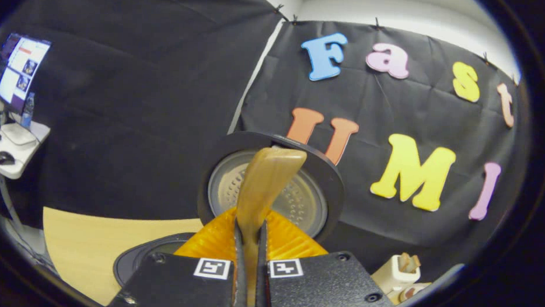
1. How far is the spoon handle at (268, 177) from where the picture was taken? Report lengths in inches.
4.1 in
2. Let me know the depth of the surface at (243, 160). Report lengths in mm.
231 mm
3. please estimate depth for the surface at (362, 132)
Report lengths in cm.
76.0 cm
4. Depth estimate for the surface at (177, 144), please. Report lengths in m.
0.824 m
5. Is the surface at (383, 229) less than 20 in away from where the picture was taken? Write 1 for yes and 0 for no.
0
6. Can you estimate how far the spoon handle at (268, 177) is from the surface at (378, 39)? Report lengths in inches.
46.1 in
